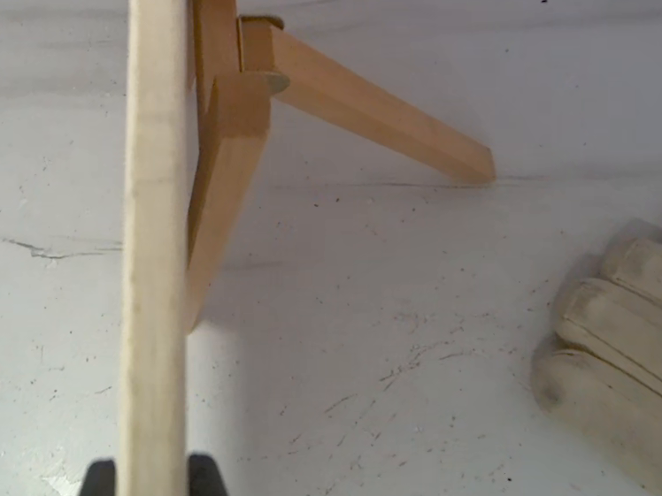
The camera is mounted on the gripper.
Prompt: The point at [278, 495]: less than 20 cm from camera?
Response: No.

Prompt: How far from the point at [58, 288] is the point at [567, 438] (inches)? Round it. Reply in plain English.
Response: Straight-line distance, the point at [567, 438] to the point at [58, 288]: 13 in.

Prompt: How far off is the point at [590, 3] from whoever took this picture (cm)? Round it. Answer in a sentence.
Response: The point at [590, 3] appears at a camera distance of 42 cm.

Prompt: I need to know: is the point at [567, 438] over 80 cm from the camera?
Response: No.

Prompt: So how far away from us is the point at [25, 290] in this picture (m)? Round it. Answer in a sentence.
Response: The z-distance from the camera to the point at [25, 290] is 0.42 m.

